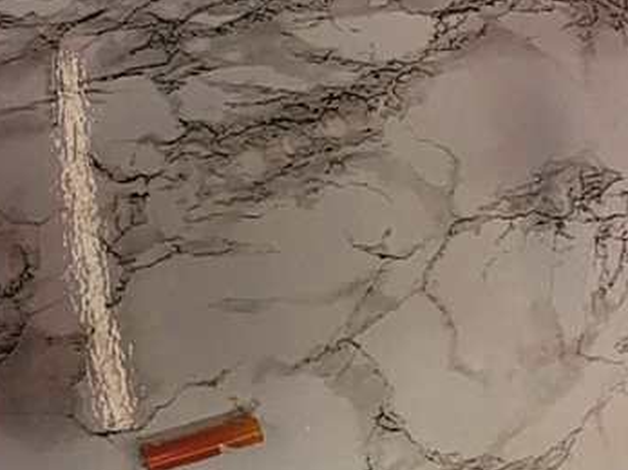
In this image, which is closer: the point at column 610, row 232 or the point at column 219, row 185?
Should be the point at column 219, row 185.
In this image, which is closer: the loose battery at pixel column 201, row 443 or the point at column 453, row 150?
Should be the loose battery at pixel column 201, row 443.
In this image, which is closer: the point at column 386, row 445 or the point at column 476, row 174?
Should be the point at column 386, row 445.
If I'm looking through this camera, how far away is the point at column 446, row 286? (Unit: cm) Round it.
About 26 cm from the camera.
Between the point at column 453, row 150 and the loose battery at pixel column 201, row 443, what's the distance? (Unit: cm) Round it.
approx 17 cm
